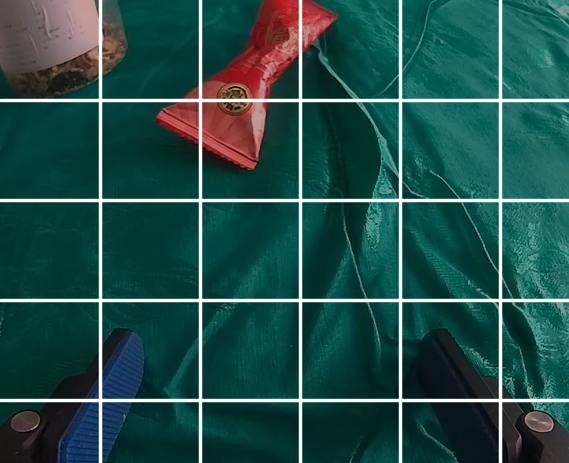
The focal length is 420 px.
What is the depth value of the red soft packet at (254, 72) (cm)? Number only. 17.1
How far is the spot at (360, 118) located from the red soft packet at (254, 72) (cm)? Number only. 5.0
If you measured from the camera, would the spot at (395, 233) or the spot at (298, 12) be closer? spot at (395, 233)
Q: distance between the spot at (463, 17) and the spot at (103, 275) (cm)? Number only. 29.5
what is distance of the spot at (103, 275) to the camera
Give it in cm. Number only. 13.5
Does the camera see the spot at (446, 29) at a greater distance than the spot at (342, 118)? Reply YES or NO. YES
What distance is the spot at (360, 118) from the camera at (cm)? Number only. 17.8
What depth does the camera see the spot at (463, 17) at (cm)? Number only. 26.8
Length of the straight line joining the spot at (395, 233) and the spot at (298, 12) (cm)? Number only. 13.1
